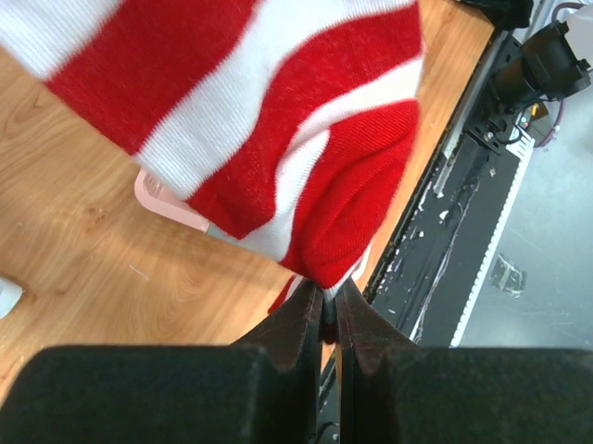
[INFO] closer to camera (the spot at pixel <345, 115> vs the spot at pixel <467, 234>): the spot at pixel <345, 115>
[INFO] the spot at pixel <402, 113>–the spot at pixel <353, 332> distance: 0.06 m
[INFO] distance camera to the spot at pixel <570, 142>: 0.60 m
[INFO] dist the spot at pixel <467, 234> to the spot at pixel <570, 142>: 0.27 m
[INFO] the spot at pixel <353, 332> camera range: 0.08 m
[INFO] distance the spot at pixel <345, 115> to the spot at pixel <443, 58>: 0.53 m
